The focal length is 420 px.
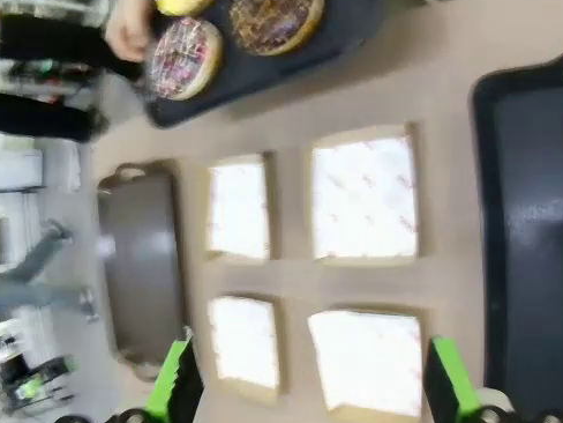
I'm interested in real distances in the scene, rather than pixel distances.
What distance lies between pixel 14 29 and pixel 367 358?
2.053m

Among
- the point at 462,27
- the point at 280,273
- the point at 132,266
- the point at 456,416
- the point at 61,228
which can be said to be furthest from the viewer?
the point at 61,228

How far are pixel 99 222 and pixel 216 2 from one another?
0.588 m

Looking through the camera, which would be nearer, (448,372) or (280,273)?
(448,372)

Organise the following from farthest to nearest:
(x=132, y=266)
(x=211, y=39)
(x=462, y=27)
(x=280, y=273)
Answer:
(x=132, y=266)
(x=280, y=273)
(x=211, y=39)
(x=462, y=27)

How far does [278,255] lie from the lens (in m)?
0.551

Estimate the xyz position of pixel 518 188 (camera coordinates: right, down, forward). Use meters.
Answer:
(0.223, -0.024, 0.352)

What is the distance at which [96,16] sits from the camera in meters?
2.788

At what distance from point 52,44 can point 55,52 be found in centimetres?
5.1

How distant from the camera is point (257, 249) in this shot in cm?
56.6

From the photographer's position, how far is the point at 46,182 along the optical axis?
333.8cm

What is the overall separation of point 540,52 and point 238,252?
1.506 feet

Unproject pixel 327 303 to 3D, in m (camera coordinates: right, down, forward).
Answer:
(0.056, 0.113, 0.505)

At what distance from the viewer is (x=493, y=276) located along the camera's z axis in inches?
14.14

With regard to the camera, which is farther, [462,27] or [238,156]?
[238,156]

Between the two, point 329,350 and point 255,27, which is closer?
point 255,27

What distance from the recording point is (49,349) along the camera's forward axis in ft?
10.927

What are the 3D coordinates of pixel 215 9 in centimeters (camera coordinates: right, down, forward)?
(-8.3, -24.6, 46.8)

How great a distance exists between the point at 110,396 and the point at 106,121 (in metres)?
1.996

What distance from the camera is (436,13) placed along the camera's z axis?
0.396 m

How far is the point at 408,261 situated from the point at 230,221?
0.273m

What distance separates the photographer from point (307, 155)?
51.5cm

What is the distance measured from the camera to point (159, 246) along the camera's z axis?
0.716 meters
